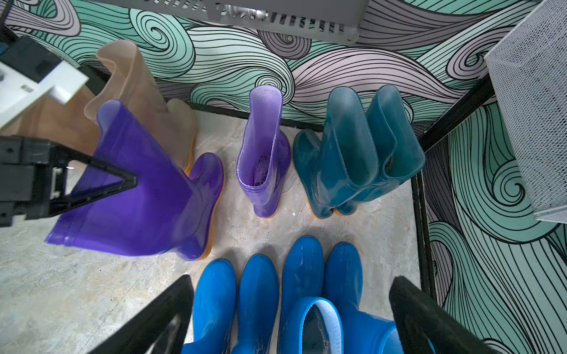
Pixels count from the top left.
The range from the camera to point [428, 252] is 0.530 meters.
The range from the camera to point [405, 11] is 0.362 meters.
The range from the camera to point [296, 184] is 0.550 meters.
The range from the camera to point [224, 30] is 0.458 meters.
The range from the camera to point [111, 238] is 0.227 meters.
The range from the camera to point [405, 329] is 0.085 meters.
